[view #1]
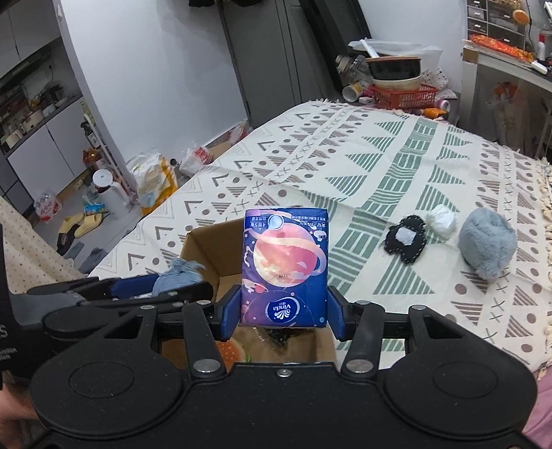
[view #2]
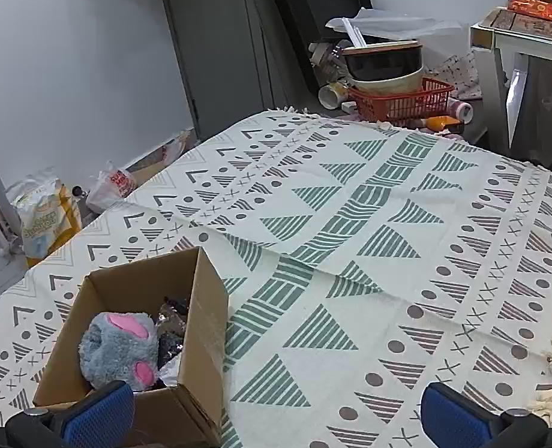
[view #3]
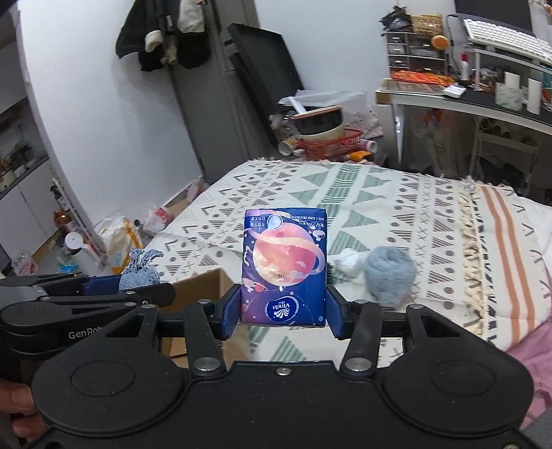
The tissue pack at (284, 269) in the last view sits 13.2 cm from the camera.
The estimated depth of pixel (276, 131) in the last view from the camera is 93.6 cm.
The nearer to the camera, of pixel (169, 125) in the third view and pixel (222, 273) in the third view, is pixel (222, 273) in the third view.
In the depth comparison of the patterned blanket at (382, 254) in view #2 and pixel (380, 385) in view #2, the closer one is pixel (380, 385) in view #2.
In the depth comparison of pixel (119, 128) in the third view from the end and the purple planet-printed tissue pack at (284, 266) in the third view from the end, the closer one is the purple planet-printed tissue pack at (284, 266) in the third view from the end.
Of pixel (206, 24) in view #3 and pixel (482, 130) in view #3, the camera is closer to pixel (482, 130) in view #3.
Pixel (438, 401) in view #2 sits 11.2 cm from the camera.
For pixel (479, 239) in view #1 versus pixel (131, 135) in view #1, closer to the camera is pixel (479, 239) in view #1.
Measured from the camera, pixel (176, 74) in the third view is 138.5 cm away.
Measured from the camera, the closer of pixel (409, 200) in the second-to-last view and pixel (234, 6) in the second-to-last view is pixel (409, 200) in the second-to-last view.
